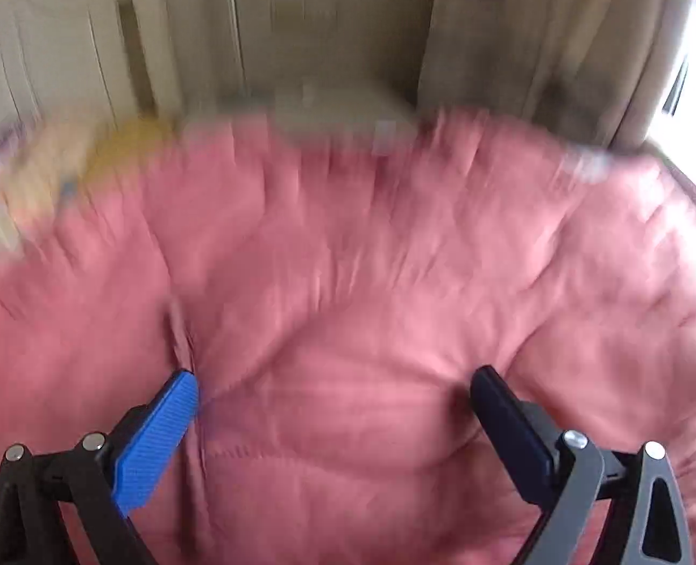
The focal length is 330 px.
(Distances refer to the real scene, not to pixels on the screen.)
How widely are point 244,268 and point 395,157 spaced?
13.2 centimetres

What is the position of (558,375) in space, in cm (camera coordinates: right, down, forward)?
(8.7, 3.8, 11.4)

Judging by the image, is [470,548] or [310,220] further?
[310,220]

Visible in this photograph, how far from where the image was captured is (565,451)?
6.4 cm

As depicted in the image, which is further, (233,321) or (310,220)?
(310,220)

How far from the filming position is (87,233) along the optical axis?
0.157 metres

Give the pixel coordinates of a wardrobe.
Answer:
[40, 59]

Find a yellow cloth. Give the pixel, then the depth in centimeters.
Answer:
(132,150), 58.3 centimeters

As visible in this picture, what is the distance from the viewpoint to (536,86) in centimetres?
46.4

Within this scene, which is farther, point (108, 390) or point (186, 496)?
point (108, 390)

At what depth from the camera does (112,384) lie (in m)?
0.109

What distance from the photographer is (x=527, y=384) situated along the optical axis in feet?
0.381

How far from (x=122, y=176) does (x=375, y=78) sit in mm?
845

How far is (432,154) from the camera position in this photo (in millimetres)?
221

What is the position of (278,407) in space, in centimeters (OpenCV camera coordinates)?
(-2.4, 4.4, 10.9)

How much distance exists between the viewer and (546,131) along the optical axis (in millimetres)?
502

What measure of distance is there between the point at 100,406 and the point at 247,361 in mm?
69

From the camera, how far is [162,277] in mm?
147

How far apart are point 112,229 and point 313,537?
192 mm

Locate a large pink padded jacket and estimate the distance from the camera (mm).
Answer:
(363, 274), 149 mm
